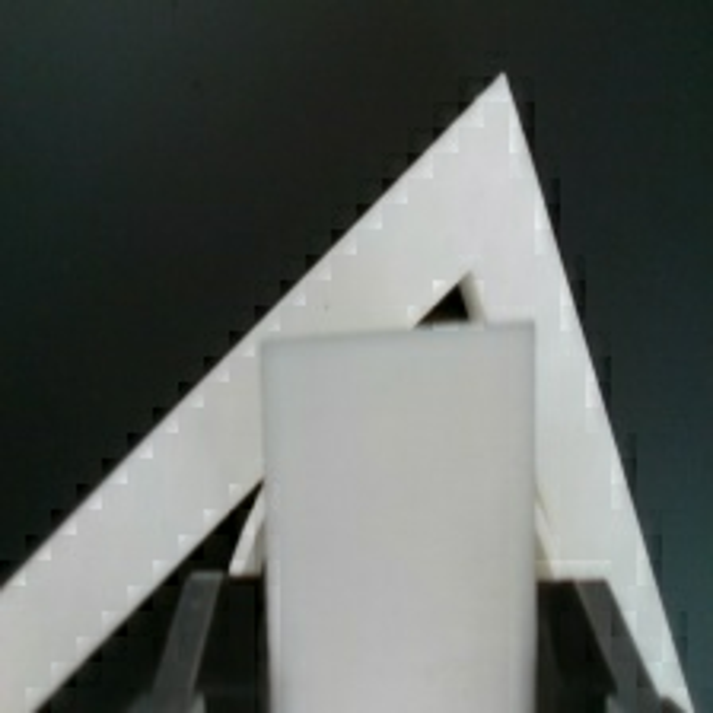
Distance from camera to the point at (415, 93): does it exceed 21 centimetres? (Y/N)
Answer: N.
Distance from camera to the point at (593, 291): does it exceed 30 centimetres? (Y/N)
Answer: N.
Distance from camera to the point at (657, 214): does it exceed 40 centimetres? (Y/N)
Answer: N.
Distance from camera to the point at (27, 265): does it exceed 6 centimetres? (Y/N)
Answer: Y.
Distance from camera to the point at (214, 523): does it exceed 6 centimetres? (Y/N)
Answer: Y.
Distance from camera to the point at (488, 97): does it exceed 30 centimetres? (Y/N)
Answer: N.
